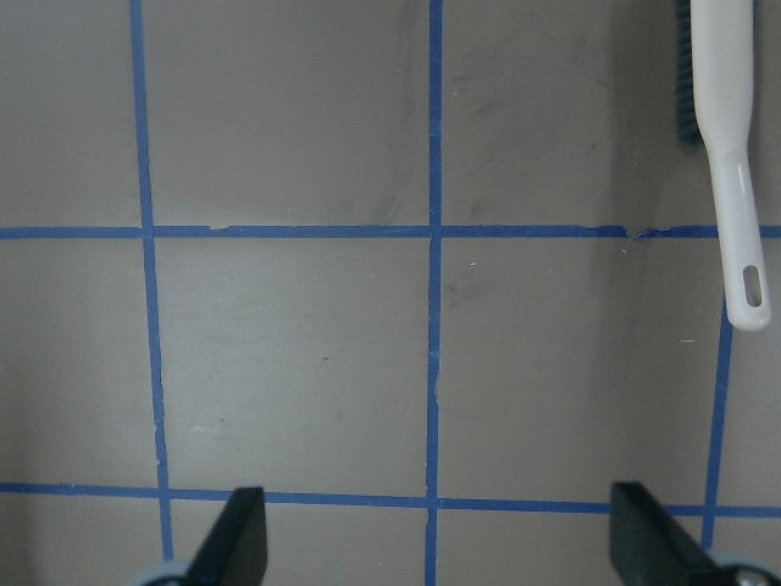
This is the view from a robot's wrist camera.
**Question:** sideways offset the brush handle at (x=723, y=23) vs gripper
I need it in centimeters.
**Answer:** right by 20.8

**Question:** How far away along the pointing direction is the brush handle at (x=723, y=23) from the gripper fingertips? I need it in centimeters. Leave out the unit.
**Answer:** 23.5

